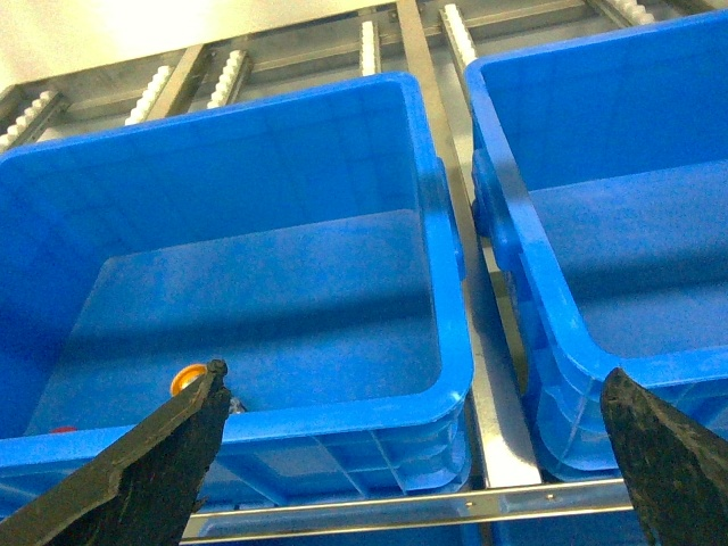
1. Along the viewing direction, how far away is the blue bin at 342,427?
20.9cm
2. Checking: how far is pixel 34,339 from my camera right now?
46.6cm
3. Let me know the depth of pixel 531,91.
41.8cm
4. What distance separates pixel 198,427 from the camera?
8.5cm
